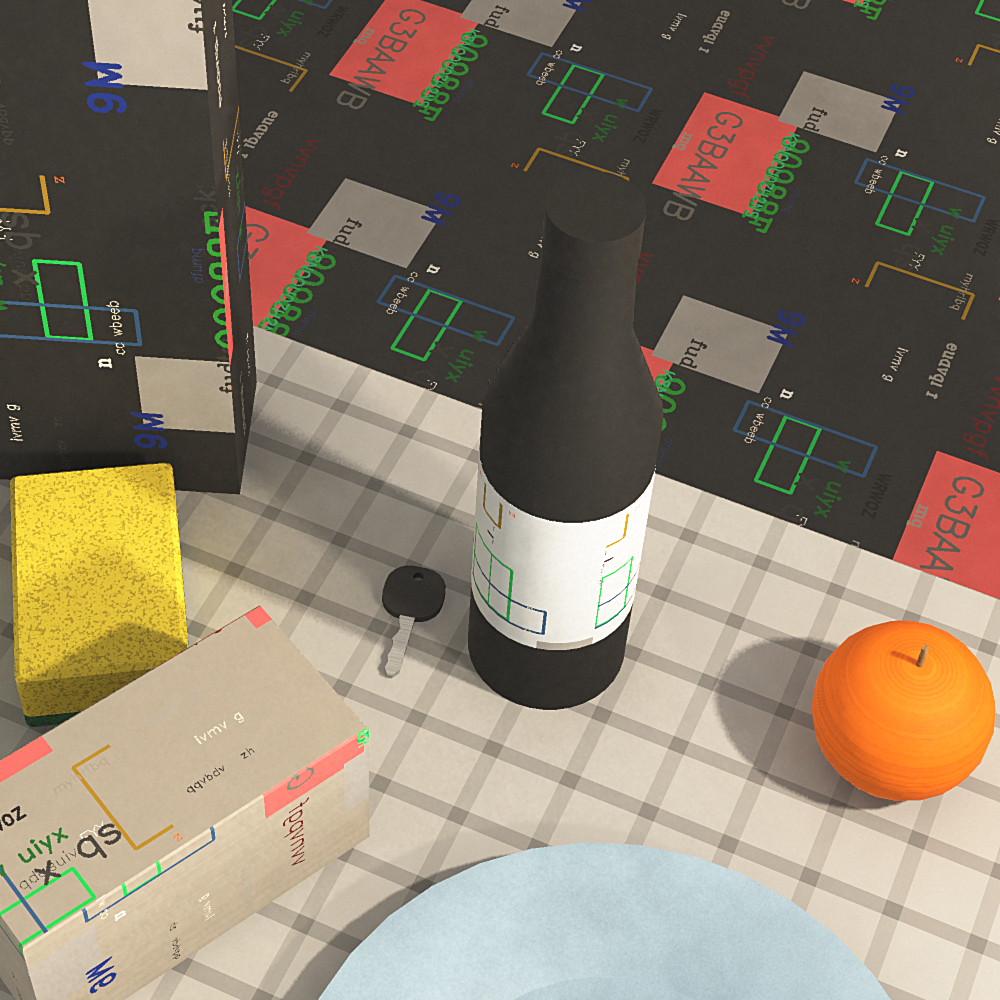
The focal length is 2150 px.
| the sponge seen at (93, 584) depth value | 78.6 cm |
| the key seen at (410, 606) distance from viewpoint | 82.3 cm |
| the spot at pixel (605, 978) vs the spot at pixel (256, 216) closest | the spot at pixel (605, 978) |
| est. distance the sponge seen at (93, 584) to the key seen at (410, 606) | 12.0 cm |
| closer: the spot at pixel (907, 623) or the spot at pixel (33, 898) | the spot at pixel (33, 898) |
| distance from camera to the bottle seen at (567, 461) | 68.8 cm |
